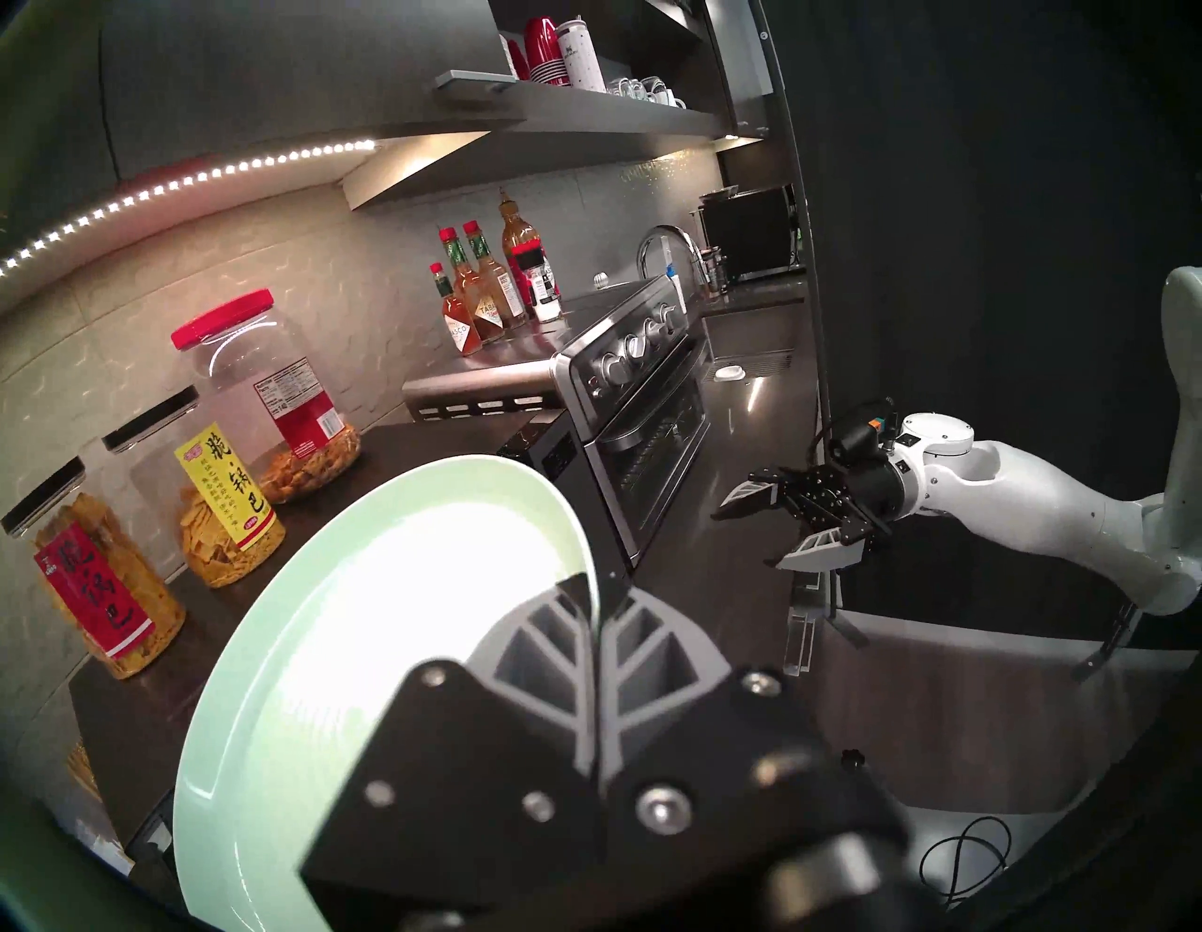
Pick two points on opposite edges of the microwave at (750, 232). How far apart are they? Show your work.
Physical size ≈ 35.4 cm
Opposite edges: (744, 192), (758, 276)
Size in pixels = √((758 - 744)² + (276 - 192)²) = 85 px
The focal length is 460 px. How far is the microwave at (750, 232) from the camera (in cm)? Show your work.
Distance from the camera = focal length · physical size / size in pixels = 460 · 35.4 / 85 = 191.6 cm
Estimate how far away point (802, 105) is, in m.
0.69
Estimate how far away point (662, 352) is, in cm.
70.1
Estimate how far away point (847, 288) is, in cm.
84.7
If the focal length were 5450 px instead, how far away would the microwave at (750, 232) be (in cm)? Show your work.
Distance from the camera = focal length · physical size / size in pixels = 5450 · 35.4 / 85 = 2269.8 cm
